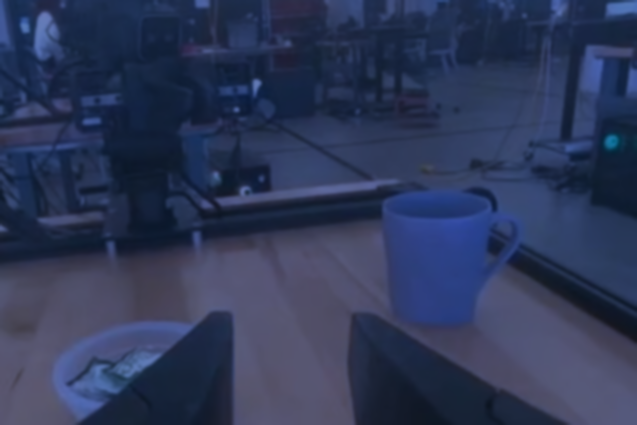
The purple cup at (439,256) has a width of one hundred ten millimetres.
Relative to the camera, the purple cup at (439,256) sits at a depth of four hundred eighty-one millimetres.
